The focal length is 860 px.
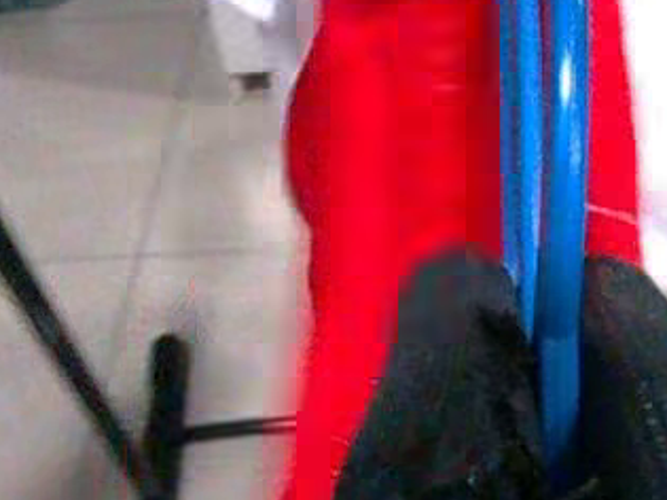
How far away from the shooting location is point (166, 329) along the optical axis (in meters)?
0.992

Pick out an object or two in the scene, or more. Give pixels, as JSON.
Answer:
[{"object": "blue hanger", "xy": [545, 157]}]

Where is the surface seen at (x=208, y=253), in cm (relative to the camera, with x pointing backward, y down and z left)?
(-106.3, 0.3, 14.5)

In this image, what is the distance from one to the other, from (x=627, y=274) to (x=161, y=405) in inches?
32.95

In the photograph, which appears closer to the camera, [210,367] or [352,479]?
[352,479]

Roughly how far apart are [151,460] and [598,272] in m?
0.803

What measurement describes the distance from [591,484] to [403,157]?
0.104 metres

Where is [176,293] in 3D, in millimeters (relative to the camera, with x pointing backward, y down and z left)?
(-1026, 49, 175)

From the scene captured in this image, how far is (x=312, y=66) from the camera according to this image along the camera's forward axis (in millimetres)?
202

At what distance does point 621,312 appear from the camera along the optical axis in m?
0.075

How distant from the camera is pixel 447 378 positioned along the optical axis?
0.217ft

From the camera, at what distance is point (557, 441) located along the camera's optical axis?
0.242 ft

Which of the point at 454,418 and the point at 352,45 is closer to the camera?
the point at 454,418

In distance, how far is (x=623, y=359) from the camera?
70mm

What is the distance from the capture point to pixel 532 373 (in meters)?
0.074

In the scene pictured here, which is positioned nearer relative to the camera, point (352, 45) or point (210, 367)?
point (352, 45)

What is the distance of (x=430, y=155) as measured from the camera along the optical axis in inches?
6.40
